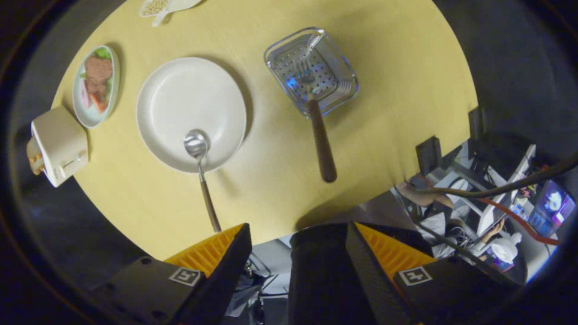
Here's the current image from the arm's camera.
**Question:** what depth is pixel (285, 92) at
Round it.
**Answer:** 0.29 m.

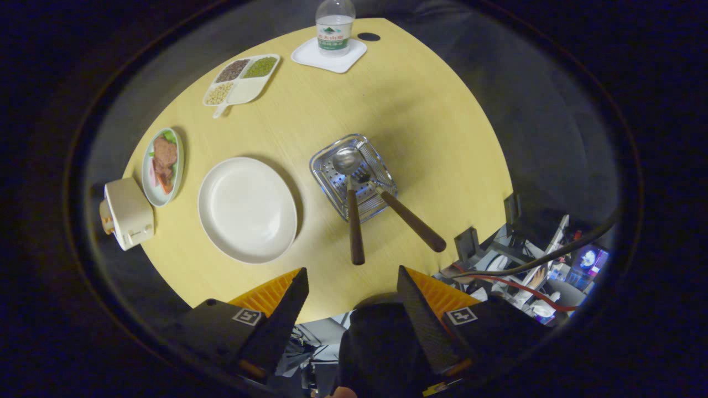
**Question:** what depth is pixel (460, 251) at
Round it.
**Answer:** 0.35 m.

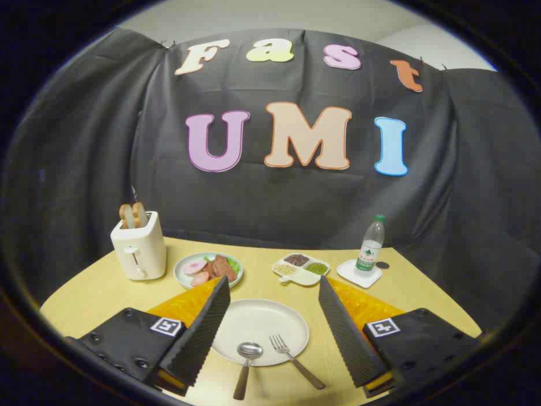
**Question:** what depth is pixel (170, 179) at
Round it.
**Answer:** 0.73 m.

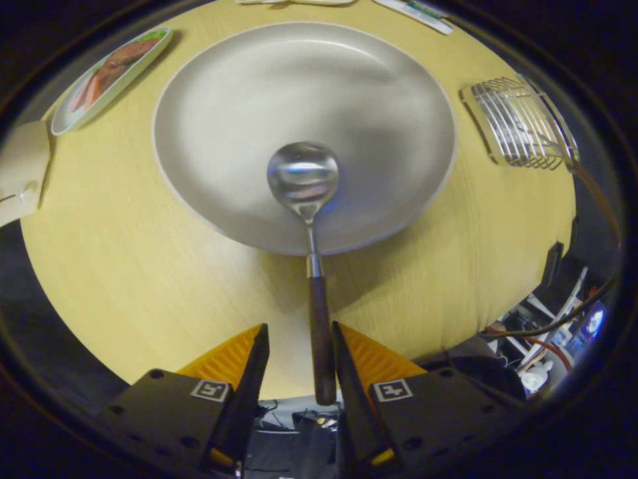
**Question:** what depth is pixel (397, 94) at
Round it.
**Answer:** 0.13 m.

